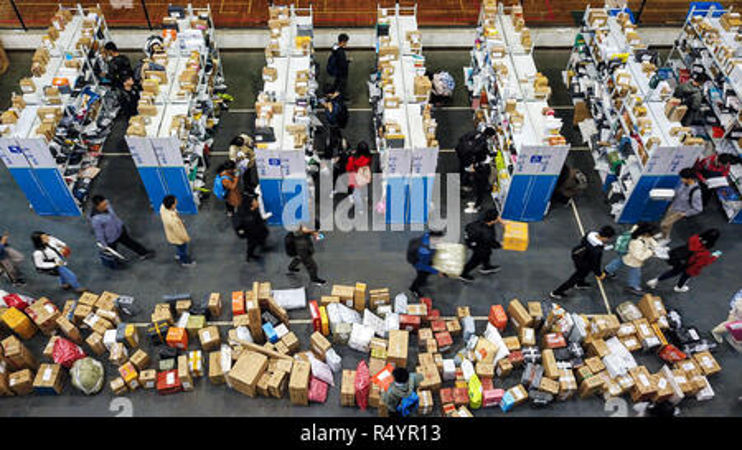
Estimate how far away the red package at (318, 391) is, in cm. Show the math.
Edges: (314, 377), (314, 403)
Physical size ≈ 38.5 cm
Size in pixels = 403 - 377 = 26 px
Focal length ≈ 570 px
Depth = focal length · physical size / size in pixels = 570 · 38.5 / 26 = 844.0 cm
